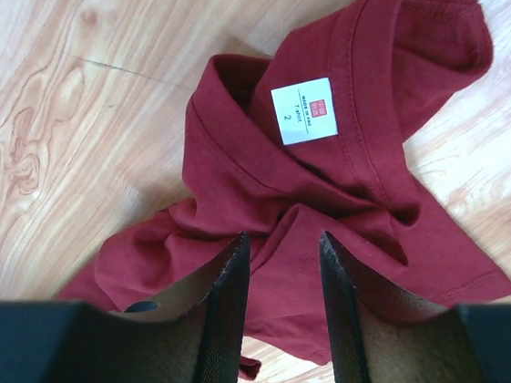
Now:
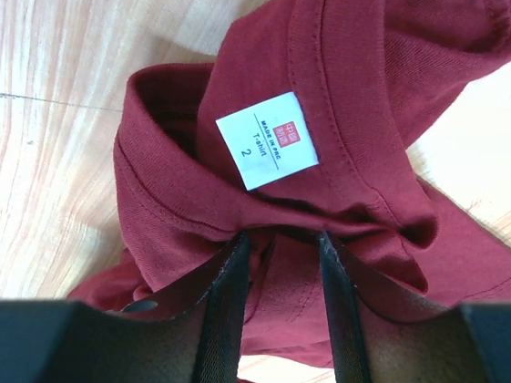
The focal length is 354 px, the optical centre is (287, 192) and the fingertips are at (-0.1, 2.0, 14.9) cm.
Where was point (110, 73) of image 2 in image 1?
[191, 58]
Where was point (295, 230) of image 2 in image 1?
[310, 193]
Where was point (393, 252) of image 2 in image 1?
[384, 228]
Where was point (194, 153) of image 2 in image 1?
[249, 115]
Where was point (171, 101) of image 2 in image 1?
[234, 82]
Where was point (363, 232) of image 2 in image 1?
[362, 208]
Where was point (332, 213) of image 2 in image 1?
[340, 185]
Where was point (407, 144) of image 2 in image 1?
[403, 139]
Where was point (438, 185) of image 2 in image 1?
[424, 181]
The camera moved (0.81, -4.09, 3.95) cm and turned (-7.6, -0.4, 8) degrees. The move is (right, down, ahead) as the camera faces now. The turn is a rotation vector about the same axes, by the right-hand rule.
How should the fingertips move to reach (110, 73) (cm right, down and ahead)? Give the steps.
Same point in image 1: (191, 58)
Lens distortion: small
Without the rotation = (191, 58) rotated by (7.6, 0.4, -8) degrees = (166, 17)
Shift in x = 166 − 110 = 56 px
Pixels from centre = 166 − 287 = -121 px
Depth = (focal length × move right − pixels from centre × move ahead) ÷ shift = (354 × 0.81 − (-121) × 3.95) ÷ 56 = (286.74 − (-477.95)) ÷ 56 = 764.69 ÷ 56 = 13.7 cm
Right of the camera = (x − centre x) × depth ÷ focal length = (110 − 287) × 13.7 ÷ 354 = -6.9 cm
Down from the camera = (y − centre y) × depth ÷ focal length = (73 − 192) × 13.7 ÷ 354 = -4.6 cm
From the fingertips = (right, down, depth) − fingertips = (-6.9, -4.6, 13.7) − (-0.1, 2.0, 14.9) = (-6.8, -6.6, -1.2) cm
Is that point where the fingertips would close? no
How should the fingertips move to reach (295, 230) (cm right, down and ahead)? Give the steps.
Same point in image 1: (310, 193)
Lens distortion: small
Without the rotation = (310, 193) rotated by (7.6, 0.4, -8) degrees = (309, 142)
Shift in y = 142 − 230 = -88 px
Pixels from centre = 142 − 192 = -50 px
Depth = (focal length × move down − pixels from centre × move ahead) ÷ shift = (354 × (-4.09) − (-50) × 3.95) ÷ (-88) = (-1447.86 − (-197.5)) ÷ (-88) = -1250.36 ÷ (-88) = 14.2 cm
Right of the camera = (x − centre x) × depth ÷ focal length = (295 − 287) × 14.2 ÷ 354 = 0.3 cm
Down from the camera = (y − centre y) × depth ÷ focal length = (230 − 192) × 14.2 ÷ 354 = 1.5 cm
From the fingertips = (right, down, depth) − fingertips = (0.3, 1.5, 14.2) − (-0.1, 2.0, 14.9) = (0.4, -0.5, -0.7) cm
Is that point where the fingertips would close? yes
